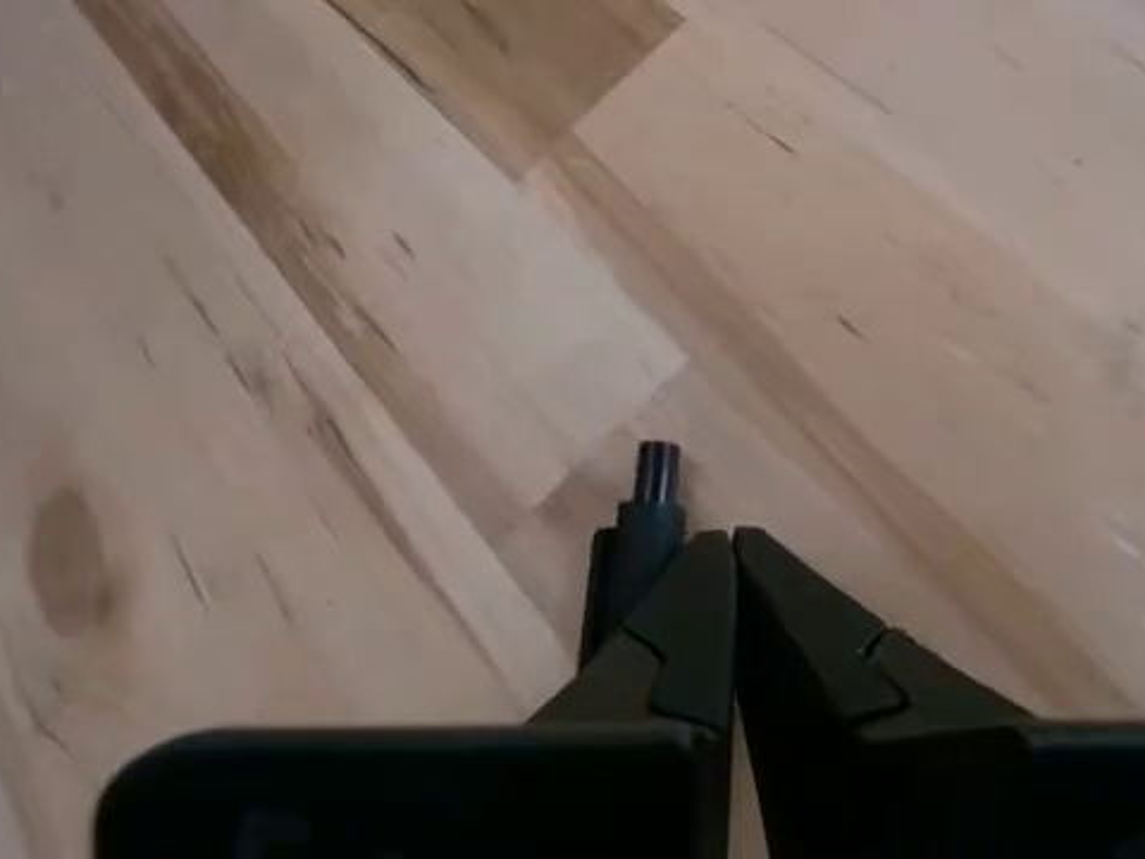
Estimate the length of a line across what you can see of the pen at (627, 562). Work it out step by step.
Physical size ~ 3.1 cm
Opposite edges: (582, 653), (679, 459)
Size in pixels = sqrt((679 - 582)**2 + (653 - 459)**2) = 217 px
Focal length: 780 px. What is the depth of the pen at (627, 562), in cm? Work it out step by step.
Depth = focal length * physical size / size in pixels = 780 * 3.1 / 217 = 11.1 cm
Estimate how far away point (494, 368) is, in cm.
13.0
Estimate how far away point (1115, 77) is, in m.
0.116
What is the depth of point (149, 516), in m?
0.141
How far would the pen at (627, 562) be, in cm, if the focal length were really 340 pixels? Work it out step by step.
Depth = focal length * physical size / size in pixels = 340 * 3.1 / 217 = 4.9 cm
